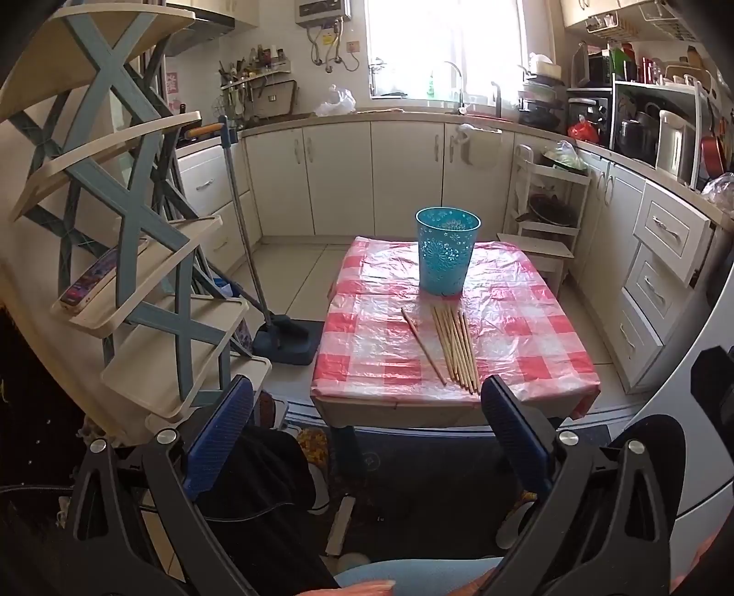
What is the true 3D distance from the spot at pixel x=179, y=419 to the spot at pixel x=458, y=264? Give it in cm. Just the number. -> 55
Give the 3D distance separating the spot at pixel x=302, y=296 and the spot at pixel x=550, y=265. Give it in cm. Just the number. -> 121
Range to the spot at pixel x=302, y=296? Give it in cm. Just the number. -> 135
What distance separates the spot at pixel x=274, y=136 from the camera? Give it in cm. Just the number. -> 133
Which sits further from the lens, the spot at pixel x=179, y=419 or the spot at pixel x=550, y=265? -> spot at pixel x=550, y=265
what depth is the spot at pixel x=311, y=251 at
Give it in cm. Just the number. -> 168
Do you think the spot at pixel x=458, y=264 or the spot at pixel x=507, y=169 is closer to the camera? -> spot at pixel x=458, y=264
